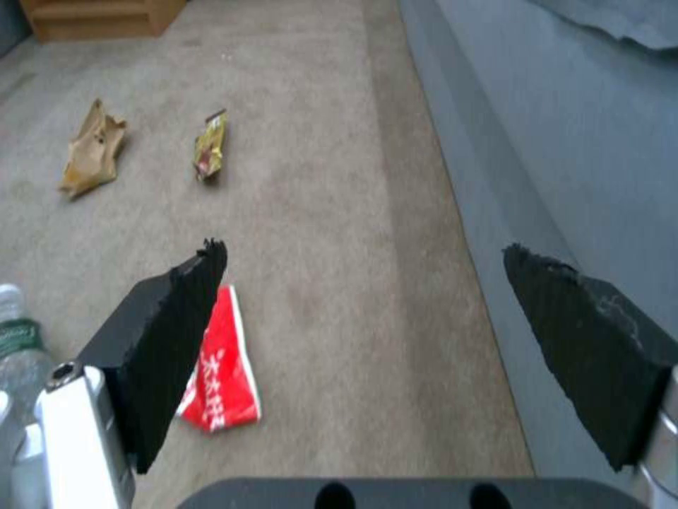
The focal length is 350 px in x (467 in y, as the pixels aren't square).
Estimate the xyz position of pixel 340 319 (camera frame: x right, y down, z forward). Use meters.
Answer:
(-0.002, 0.064, 0.464)

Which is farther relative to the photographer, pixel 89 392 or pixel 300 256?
pixel 300 256

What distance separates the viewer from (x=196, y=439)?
1.240 feet

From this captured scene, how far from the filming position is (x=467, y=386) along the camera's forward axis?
15.87 inches

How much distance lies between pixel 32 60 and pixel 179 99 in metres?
0.589

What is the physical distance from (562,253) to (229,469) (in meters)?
0.347

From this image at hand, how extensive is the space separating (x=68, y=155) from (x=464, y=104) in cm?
79.6

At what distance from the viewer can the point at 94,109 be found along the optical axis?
700mm

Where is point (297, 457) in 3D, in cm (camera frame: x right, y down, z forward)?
(-4.6, 16.0, 36.4)

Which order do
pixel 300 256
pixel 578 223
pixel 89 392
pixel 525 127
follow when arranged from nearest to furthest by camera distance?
pixel 89 392
pixel 578 223
pixel 525 127
pixel 300 256

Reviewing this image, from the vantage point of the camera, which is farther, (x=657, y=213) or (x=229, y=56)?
(x=229, y=56)

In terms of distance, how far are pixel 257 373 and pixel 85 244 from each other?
0.372 meters

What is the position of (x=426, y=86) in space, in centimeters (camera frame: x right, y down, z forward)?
(19.2, -28.7, 77.3)

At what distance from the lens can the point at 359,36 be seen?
1.068 meters

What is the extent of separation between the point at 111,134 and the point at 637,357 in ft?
2.813

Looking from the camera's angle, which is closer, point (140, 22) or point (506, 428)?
point (506, 428)

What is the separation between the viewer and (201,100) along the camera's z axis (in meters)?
0.856

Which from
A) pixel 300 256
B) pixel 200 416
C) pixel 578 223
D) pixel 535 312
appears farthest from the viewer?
pixel 300 256

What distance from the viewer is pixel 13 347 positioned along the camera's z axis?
0.380 metres

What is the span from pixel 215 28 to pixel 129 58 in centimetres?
28.1

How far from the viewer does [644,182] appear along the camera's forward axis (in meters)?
0.183

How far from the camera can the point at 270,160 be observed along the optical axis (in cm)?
68.9

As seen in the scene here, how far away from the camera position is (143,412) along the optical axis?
73 millimetres
